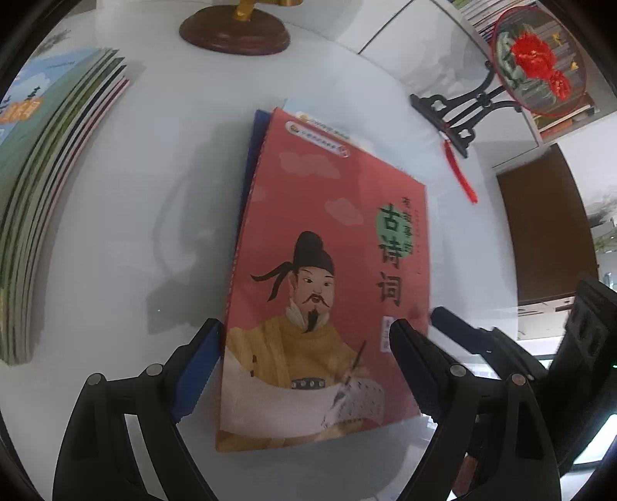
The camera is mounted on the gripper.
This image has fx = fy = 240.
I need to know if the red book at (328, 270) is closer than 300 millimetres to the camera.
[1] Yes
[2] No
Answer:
[1] Yes
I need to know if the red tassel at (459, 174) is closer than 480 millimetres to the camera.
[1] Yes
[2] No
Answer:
[1] Yes
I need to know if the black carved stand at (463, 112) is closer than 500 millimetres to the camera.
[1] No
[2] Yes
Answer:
[2] Yes
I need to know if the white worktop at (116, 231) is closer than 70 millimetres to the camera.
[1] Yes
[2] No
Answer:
[2] No
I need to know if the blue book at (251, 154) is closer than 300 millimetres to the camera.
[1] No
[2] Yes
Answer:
[2] Yes
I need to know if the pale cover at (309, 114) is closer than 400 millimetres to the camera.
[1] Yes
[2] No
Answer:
[1] Yes
